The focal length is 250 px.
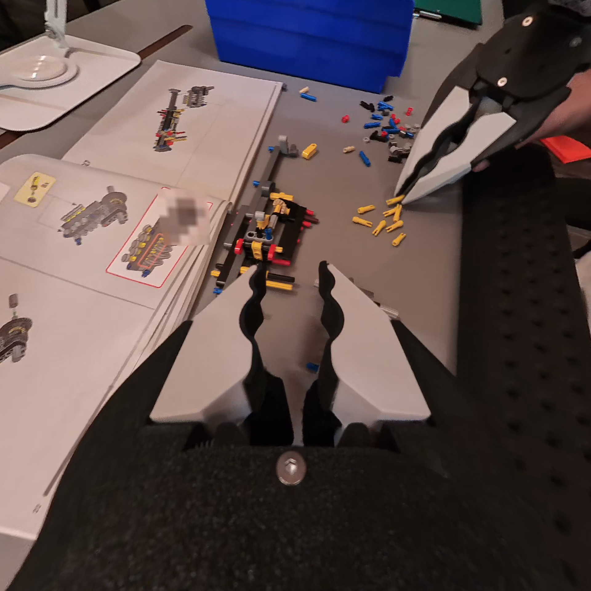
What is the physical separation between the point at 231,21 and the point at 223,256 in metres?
0.373

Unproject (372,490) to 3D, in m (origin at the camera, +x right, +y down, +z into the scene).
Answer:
(0.014, 0.037, 0.047)

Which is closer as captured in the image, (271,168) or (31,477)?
(31,477)

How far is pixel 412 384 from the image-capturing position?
0.233ft

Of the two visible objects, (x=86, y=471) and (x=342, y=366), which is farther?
(x=342, y=366)

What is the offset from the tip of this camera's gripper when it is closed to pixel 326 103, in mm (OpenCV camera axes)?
(45, -267, 212)

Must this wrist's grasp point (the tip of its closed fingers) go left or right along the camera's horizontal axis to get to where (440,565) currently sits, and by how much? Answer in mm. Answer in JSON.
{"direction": "right", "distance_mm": 23}

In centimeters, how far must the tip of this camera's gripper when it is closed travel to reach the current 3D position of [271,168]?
18.2

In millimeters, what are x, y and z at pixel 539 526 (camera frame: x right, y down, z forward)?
(134, 127, 137)

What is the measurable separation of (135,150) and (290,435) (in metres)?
0.329

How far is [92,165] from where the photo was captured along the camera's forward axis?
262mm

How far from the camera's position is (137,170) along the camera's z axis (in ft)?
0.862

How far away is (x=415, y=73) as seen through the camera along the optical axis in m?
0.434

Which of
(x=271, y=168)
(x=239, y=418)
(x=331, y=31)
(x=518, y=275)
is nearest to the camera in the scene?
(x=239, y=418)

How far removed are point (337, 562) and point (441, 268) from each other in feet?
0.830

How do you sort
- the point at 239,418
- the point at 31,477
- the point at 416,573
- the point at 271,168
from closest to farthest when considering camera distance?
1. the point at 416,573
2. the point at 239,418
3. the point at 31,477
4. the point at 271,168

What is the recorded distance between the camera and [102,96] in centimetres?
33.0

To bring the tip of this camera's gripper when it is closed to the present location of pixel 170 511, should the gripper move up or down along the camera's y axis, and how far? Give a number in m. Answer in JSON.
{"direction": "down", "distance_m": 0.053}

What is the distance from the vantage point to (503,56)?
207mm

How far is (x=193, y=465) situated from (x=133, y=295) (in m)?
0.186

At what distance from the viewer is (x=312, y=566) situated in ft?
0.126

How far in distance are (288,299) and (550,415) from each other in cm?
19.8

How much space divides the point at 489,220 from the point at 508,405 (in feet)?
0.584

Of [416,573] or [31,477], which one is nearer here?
[416,573]

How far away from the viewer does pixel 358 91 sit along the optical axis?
15.32 inches

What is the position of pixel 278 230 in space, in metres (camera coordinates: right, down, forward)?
(-0.017, -0.065, 0.247)

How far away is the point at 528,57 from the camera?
199 mm
